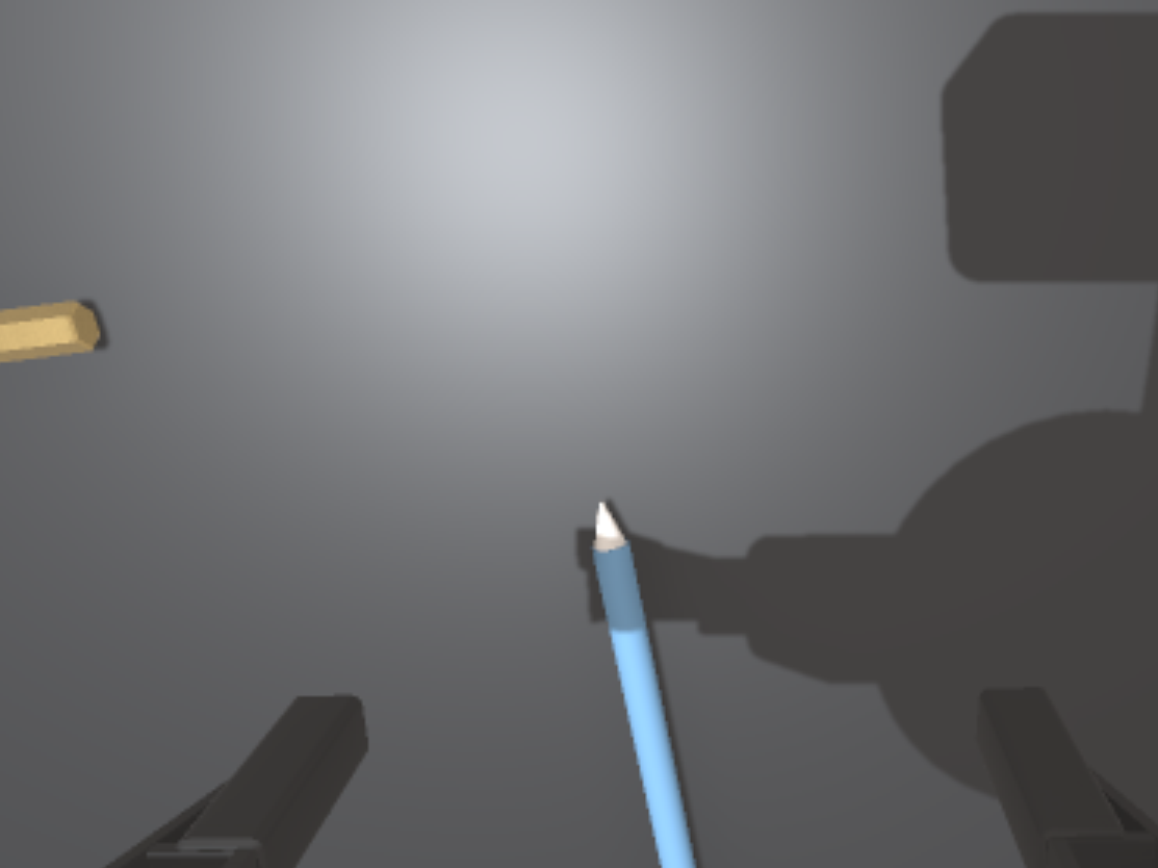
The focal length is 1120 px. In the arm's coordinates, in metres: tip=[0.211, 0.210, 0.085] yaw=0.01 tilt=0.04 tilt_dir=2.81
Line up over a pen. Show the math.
Pen: pixel (657, 769)
Where the gripper would land: (712, 516)
Offset right in the image ~ -0.013 m
Offset up in the image ~ -0.055 m
Image right, in the arm's axes = (cos(yaw), sin(yaw)) = (cos(0.01), sin(0.01)) = (1.000, 0.010)
Image up, in the arm's axes = (-sin(yaw), cos(yaw)) = (-0.010, 1.000)
Move = offset right * image right + offset up * image up = -0.013 * (1.000, 0.010) + (-0.055) * (-0.010, 1.000) = (-0.012, -0.055) m
Goal = tip + move = (0.211, 0.210) + (-0.012, -0.055) = (0.199, 0.155) m
Length of the move = sqrt((-0.012)**2 + (-0.055)**2) = 0.056 m
Lined up to begin with (within 0.02 m)? 0.056 >= 0.02, so no
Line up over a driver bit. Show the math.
Driver bit: pixel (20, 335)
Where the gripper would land: (712, 516)
Offset right in the image ~ -0.129 m
Offset up in the image ~ 0.037 m
Image right, in the arm's axes = (cos(yaw), sin(yaw)) = (cos(0.01), sin(0.01)) = (1.000, 0.010)
Image up, in the arm's axes = (-sin(yaw), cos(yaw)) = (-0.010, 1.000)
Move = offset right * image right + offset up * image up = -0.129 * (1.000, 0.010) + 0.037 * (-0.010, 1.000) = (-0.129, 0.036) m
Goal = tip + move = (0.211, 0.210) + (-0.129, 0.036) = (0.082, 0.246) m
Length of the move = sqrt((-0.129)**2 + 0.036**2) = 0.134 m
Lined up to begin with (within 0.02 m)? 0.134 >= 0.02, so no
